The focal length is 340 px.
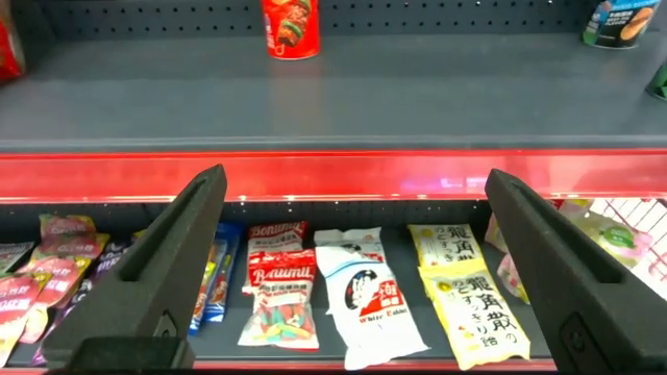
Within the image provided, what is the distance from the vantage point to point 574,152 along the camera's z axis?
0.270 metres

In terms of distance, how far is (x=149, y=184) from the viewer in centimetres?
27.8

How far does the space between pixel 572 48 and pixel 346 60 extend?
30.9 cm

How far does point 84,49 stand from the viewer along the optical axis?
1.597 feet

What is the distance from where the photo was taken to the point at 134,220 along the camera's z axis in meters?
0.758

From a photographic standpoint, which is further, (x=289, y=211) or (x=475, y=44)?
(x=289, y=211)

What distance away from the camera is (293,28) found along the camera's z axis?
40.9 cm

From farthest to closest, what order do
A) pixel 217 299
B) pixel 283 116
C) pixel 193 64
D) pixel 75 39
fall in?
pixel 217 299, pixel 75 39, pixel 193 64, pixel 283 116

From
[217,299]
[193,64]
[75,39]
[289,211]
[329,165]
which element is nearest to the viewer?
[329,165]

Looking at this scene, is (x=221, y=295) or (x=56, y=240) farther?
(x=56, y=240)

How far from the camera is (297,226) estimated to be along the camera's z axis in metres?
0.743

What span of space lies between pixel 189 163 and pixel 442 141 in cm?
19.9

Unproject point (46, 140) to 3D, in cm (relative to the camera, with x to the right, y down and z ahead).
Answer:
(-23.6, -4.6, 28.5)

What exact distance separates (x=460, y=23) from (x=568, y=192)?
34.0 centimetres

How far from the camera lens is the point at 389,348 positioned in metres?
0.547

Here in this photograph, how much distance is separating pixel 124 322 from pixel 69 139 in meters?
0.290

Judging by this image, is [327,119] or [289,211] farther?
[289,211]

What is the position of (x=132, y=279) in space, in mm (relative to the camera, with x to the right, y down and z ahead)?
(-48, 20, 84)

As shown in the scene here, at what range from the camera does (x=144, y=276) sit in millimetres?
81

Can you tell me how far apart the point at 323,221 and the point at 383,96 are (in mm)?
448

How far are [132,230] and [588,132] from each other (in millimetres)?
831

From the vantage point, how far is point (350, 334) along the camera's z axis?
56.4 centimetres

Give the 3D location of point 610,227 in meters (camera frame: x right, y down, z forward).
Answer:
(0.436, 0.049, 0.541)
